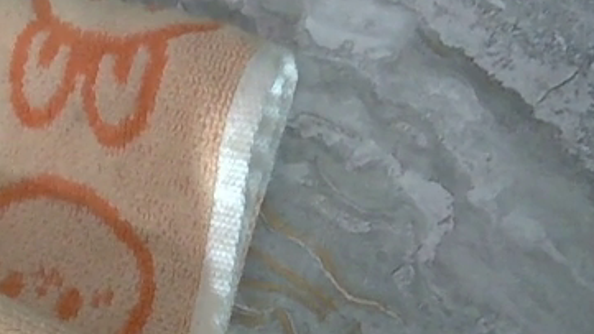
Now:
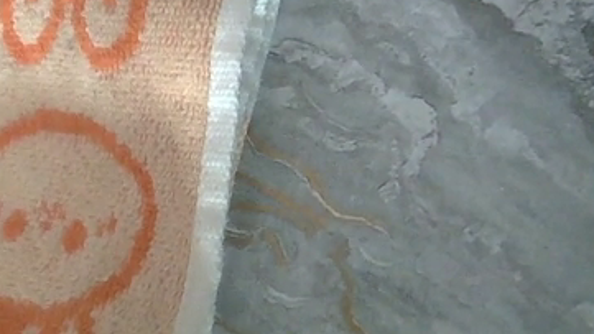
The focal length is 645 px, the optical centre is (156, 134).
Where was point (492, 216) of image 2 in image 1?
[508, 308]
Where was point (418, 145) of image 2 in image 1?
[434, 230]
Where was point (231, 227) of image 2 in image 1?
[241, 305]
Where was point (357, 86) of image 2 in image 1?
[373, 166]
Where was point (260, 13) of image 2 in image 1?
[276, 93]
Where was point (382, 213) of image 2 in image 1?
[395, 298]
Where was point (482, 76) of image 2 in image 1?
[501, 162]
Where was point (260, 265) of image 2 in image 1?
out of view
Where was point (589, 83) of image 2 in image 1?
out of view
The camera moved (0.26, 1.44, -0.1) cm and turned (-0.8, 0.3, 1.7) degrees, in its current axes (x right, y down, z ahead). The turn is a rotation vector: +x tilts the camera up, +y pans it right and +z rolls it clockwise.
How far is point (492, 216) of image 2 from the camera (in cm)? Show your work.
In image 1: (508, 308)
Lens distortion: small
Without the rotation = (508, 308) rotated by (0.8, -0.3, -1.7) degrees = (507, 288)
Parallax in y = 288 − 216 = 72 px
Pixels from centre = 288 − 134 = 154 px
Depth = (focal length × move down − pixels from centre × move ahead) / parallax = (645 × 1.44 − 154 × (-0.1)) / 72 = (928.8 − (-15.4)) / 72 = 944.2 / 72 = 13.1 cm
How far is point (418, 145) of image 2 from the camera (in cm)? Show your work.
In image 1: (434, 230)
Lens distortion: small
Without the rotation = (434, 230) rotated by (0.8, -0.3, -1.7) degrees = (432, 212)
Parallax in y = 212 − 145 = 67 px
Pixels from centre = 212 − 134 = 78 px
Depth = (focal length × move down − pixels from centre × move ahead) / parallax = (645 × 1.44 − 78 × (-0.1)) / 67 = (928.8 − (-7.8)) / 67 = 936.6 / 67 = 14.0 cm
